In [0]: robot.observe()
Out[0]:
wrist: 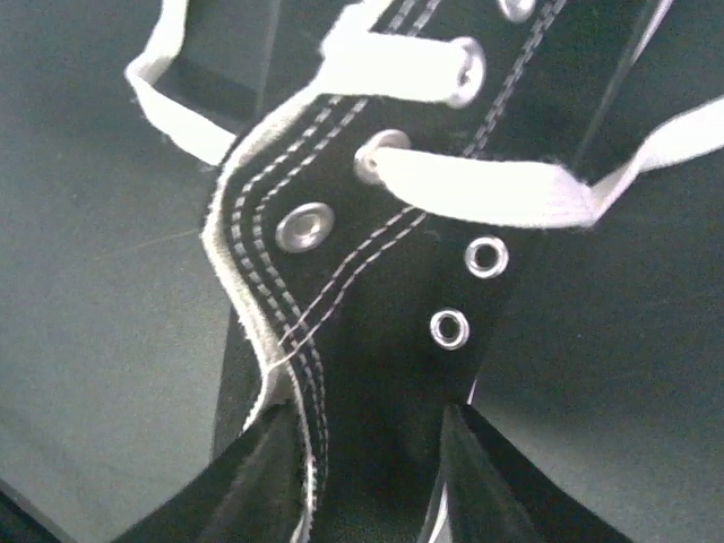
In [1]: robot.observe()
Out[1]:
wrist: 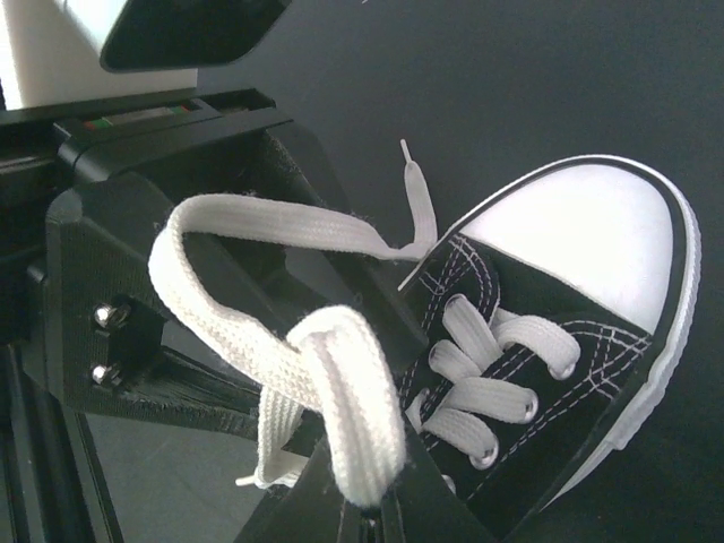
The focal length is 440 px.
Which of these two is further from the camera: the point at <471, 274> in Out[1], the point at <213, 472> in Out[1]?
point at <213, 472> in Out[1]
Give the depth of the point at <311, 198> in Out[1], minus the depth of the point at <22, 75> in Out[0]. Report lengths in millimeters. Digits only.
-40
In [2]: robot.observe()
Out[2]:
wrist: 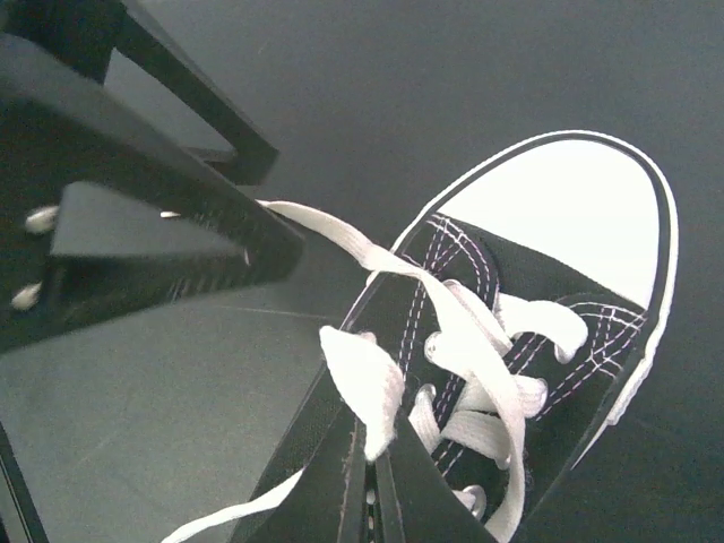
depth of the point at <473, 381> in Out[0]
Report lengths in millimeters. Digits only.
119
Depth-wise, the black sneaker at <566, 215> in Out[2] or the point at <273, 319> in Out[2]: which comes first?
black sneaker at <566, 215> in Out[2]
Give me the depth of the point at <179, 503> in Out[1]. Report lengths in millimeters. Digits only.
200
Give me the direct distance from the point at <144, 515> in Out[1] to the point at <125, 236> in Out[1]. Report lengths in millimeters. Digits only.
181
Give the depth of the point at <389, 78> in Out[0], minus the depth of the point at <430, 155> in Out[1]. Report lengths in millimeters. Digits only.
-147
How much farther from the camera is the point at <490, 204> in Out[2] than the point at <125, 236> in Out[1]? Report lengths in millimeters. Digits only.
65
